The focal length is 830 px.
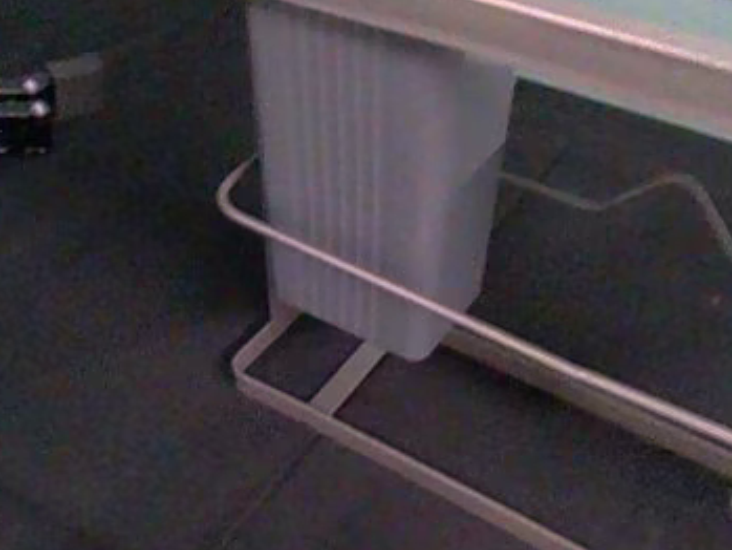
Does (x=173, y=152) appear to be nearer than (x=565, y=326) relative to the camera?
No

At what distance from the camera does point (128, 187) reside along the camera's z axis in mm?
392

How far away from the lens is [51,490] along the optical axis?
26.9 cm

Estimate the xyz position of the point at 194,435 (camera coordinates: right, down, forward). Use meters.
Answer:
(-0.061, 0.057, 0.286)

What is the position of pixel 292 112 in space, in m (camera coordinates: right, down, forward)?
(-0.020, -0.043, 0.224)

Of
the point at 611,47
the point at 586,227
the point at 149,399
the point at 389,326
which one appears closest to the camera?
the point at 611,47

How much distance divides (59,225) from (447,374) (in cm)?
18.8

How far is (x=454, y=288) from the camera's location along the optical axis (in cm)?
25.4

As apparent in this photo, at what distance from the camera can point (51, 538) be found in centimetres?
25.6

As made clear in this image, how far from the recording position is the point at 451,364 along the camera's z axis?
1.024 ft

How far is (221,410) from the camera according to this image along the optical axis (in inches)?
11.59

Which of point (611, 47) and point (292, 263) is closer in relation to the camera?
point (611, 47)

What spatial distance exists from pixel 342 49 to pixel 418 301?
6.8 cm

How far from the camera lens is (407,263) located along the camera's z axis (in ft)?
0.758

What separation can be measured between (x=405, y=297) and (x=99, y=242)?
18.5cm

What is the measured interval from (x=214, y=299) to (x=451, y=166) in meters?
0.152

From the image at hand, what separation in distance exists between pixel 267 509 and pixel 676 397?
15.4 cm

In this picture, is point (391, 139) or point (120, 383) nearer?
point (391, 139)

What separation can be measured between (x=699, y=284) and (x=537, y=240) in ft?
0.228

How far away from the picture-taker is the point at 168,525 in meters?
0.260

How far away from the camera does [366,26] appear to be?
0.195 meters

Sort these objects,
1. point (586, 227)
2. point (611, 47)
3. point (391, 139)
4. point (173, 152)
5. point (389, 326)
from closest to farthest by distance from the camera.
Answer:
point (611, 47) → point (391, 139) → point (389, 326) → point (586, 227) → point (173, 152)

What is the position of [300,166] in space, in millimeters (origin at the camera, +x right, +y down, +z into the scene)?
(-18, -30, 234)
